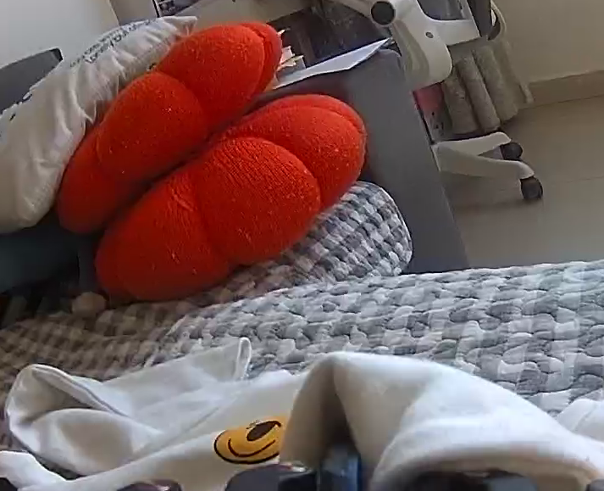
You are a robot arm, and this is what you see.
At what distance from the camera does the point at x=570, y=128 appear?

1.84 metres

Which is farther out, the point at x=96, y=1 or the point at x=394, y=331?

the point at x=96, y=1

Looking at this photo, is the point at x=462, y=131 farther from the camera than the point at x=121, y=287? Answer yes or no.

yes

Can you estimate how far the point at x=394, y=331 is from the point at x=570, y=128?

1.66 metres

What's the range from the camera to the point at x=343, y=98?

0.84 metres

If I drew a straight line from the point at x=343, y=98 to the point at x=96, y=1, how long would it be?

0.97 metres

I'm wondering how far the point at x=462, y=131 is from the point at x=121, y=287.

1.60 metres

Estimate depth: the point at x=562, y=7.

1.97 metres

